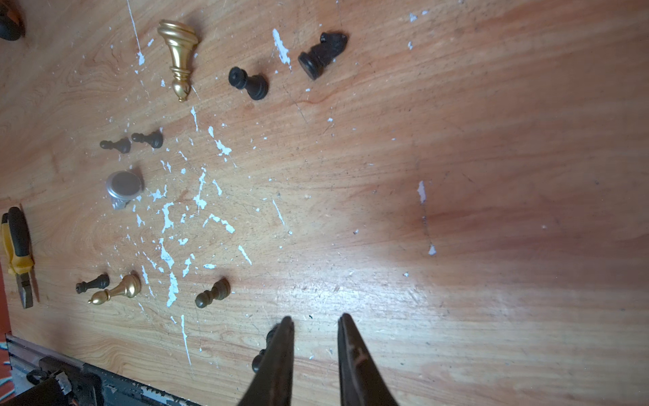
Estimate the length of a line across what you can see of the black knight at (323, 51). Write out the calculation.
Real size ~ 3.3 cm
Edge pixels: (304, 70), (344, 33)
Size in pixels = sqrt((344 - 304)**2 + (70 - 33)**2) = 54 px
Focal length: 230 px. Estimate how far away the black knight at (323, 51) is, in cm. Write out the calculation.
Distance = focal length * real size / size in pixels = 230 * 3.3 / 54 = 14.1 cm
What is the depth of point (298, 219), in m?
0.175
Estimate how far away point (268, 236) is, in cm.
18.8
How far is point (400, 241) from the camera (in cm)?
14.6
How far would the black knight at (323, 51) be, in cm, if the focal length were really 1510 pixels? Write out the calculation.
Distance = focal length * real size / size in pixels = 1510 * 3.3 / 54 = 92.3 cm
